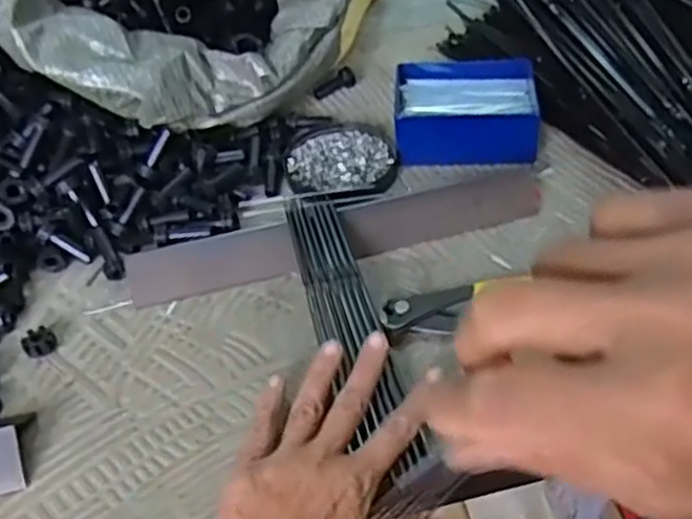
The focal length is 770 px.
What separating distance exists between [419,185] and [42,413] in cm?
30.6

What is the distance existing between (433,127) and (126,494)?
33.3 centimetres

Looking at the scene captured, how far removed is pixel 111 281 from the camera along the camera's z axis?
538mm

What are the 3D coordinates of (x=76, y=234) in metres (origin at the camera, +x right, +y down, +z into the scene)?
(-0.186, -0.017, 0.554)

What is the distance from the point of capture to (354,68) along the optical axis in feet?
2.360

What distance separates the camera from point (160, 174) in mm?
576

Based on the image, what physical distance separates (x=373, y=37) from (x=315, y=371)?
17.47 inches

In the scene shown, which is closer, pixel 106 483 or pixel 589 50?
pixel 106 483

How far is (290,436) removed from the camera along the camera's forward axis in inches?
16.25

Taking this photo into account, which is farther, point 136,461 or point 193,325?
point 193,325

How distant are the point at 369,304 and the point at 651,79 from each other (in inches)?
11.09

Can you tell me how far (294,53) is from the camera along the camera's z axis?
596mm

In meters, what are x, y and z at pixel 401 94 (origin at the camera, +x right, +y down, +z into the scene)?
(0.045, -0.133, 0.622)

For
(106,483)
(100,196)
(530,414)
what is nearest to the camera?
(530,414)

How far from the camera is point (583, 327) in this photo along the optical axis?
17.0 cm

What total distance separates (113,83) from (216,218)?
11.7 centimetres

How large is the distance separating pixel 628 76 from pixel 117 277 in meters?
0.401

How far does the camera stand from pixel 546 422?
167mm

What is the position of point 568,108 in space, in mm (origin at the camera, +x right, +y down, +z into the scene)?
(182, -123, 613)

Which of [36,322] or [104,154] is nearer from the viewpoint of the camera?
[36,322]

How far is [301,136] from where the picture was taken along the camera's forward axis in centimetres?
62.9

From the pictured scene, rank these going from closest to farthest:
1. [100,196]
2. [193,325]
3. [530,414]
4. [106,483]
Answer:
[530,414] < [106,483] < [193,325] < [100,196]

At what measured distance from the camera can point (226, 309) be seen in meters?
0.511
